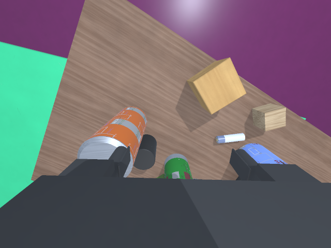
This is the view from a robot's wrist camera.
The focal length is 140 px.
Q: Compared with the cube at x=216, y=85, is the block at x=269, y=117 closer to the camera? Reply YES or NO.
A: NO
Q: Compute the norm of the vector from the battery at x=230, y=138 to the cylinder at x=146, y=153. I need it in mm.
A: 158 mm
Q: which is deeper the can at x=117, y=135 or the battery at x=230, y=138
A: the battery
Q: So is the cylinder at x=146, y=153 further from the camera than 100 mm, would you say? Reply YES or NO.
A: YES
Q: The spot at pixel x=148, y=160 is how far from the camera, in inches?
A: 8.6 in
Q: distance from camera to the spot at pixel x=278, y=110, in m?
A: 0.220 m
